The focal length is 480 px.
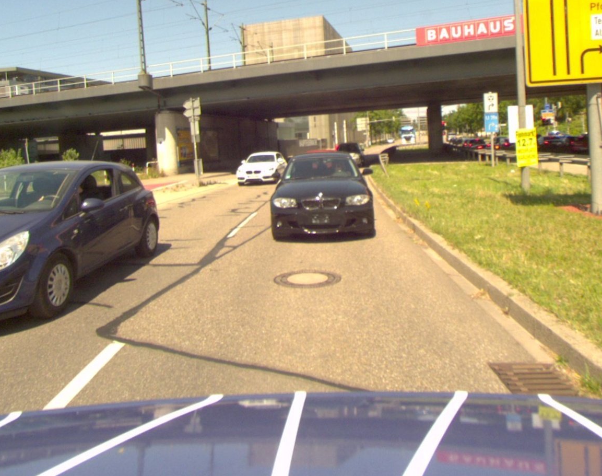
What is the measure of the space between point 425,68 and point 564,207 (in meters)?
19.4

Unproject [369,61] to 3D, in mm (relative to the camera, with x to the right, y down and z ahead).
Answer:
(3887, -10010, 25914)

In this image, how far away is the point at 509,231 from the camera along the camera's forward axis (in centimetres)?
757

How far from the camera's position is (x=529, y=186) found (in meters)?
13.7

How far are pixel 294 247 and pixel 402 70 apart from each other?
22783 millimetres

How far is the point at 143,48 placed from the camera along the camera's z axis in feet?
100

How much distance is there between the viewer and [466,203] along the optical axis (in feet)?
35.2

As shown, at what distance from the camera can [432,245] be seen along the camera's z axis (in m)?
7.09

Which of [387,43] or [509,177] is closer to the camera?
[509,177]

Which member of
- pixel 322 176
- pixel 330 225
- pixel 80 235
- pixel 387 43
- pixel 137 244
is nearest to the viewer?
pixel 80 235

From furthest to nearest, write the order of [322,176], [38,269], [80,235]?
[322,176] → [80,235] → [38,269]

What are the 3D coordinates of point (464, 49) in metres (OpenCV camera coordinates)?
(8.68, -9.96, 23.94)

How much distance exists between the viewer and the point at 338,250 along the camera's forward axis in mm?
7606

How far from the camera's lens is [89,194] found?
20.0 feet

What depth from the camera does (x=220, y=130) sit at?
41404mm

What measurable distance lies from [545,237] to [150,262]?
578 cm

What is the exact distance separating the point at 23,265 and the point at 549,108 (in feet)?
258

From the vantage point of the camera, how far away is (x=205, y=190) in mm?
19901

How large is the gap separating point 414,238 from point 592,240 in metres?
2.58

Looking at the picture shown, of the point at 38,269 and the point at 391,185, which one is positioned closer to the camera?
the point at 38,269

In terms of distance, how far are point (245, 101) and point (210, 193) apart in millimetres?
16028

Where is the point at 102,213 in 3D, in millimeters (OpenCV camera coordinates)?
(-2390, -304, 5742)

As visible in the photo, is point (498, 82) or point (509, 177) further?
point (498, 82)
